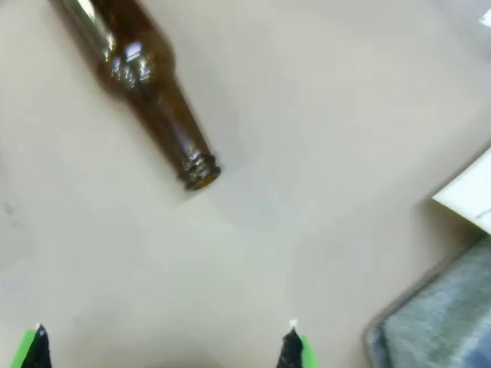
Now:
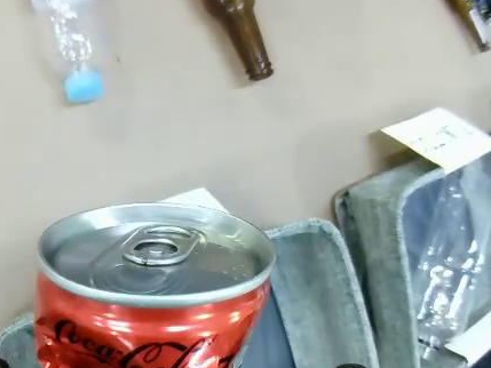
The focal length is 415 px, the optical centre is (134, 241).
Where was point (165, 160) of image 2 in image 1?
[89, 339]
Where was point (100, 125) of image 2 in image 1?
[1, 306]
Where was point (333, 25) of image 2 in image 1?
[328, 37]
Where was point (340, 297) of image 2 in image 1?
out of view
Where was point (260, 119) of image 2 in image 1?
[225, 241]
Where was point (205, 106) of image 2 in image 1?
[134, 246]
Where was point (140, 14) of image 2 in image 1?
[28, 132]
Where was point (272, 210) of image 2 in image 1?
out of view
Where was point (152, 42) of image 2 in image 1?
[48, 170]
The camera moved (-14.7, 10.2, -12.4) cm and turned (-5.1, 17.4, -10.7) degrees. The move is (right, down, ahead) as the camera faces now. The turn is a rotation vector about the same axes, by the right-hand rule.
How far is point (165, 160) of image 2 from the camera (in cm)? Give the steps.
Match in image 1: (89, 339)
Lens distortion: small
With the camera's turn undone = (89, 339) rotated by (5.1, -17.4, 10.7) degrees = (-61, 285)
Parallax in x = -61 - 165 = -226 px
Pixels from centre = -61 - 134 = -195 px
Depth = (focal length × move right - pixels from centre × move ahead) / parallax = (415 × (-14.7) - (-195) × (-12.4)) / (-226) = (-6100.5 - 2418) / (-226) = -8518.5 / (-226) = 37.7 cm
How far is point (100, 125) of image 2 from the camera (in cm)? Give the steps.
Match in image 1: (1, 306)
Lens distortion: too large to triangulate
Depth ≈ 36.5 cm
